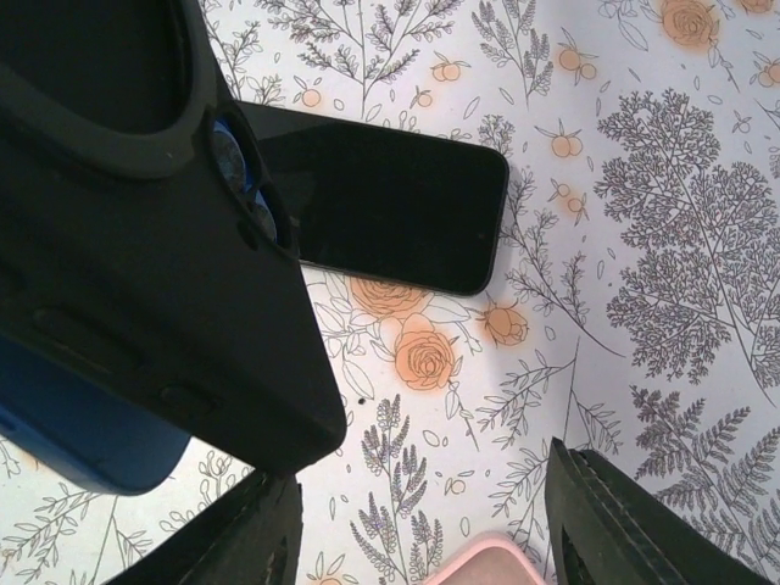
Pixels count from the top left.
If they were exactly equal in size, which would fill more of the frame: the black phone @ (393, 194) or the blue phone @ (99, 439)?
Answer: The blue phone.
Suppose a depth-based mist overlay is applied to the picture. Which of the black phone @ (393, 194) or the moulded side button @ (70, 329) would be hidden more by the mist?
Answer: The black phone.
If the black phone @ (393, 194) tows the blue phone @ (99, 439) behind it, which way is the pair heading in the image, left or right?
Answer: Right.
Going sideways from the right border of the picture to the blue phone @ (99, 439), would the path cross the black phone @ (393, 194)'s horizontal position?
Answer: Yes.
